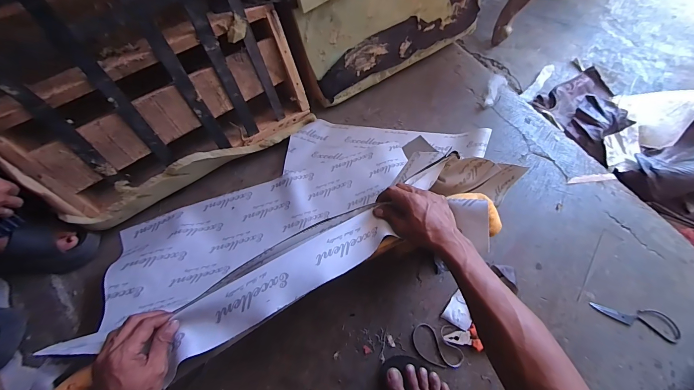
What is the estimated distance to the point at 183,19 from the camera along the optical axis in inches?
22.70

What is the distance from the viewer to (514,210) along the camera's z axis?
0.73 m

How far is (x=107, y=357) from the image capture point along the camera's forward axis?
360 mm

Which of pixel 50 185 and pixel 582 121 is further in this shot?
pixel 582 121

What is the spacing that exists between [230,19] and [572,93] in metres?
1.05

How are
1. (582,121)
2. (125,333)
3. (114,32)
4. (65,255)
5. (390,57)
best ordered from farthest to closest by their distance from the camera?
(582,121) > (390,57) > (65,255) > (114,32) > (125,333)

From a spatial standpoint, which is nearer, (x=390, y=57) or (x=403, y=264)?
(x=403, y=264)

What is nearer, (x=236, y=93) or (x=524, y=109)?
(x=236, y=93)

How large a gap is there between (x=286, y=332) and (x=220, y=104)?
50.0 cm

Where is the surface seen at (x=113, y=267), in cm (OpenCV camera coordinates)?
(-45.5, 14.1, 58.7)

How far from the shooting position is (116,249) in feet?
2.13

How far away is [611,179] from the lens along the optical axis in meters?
0.78

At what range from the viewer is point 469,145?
77.7cm

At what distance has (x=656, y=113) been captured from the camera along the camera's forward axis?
904 mm

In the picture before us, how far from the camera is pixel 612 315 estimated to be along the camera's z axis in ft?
2.12

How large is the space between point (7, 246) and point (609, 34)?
1931 millimetres

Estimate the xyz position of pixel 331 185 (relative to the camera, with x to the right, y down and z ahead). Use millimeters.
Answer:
(-38, -24, 738)

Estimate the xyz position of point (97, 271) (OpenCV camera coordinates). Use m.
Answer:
(-0.531, 0.162, 0.640)

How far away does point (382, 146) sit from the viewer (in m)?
0.79

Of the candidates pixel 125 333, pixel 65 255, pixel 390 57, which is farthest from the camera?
pixel 390 57

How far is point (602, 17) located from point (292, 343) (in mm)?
1664

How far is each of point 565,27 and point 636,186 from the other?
752mm

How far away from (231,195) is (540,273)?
73.6 cm
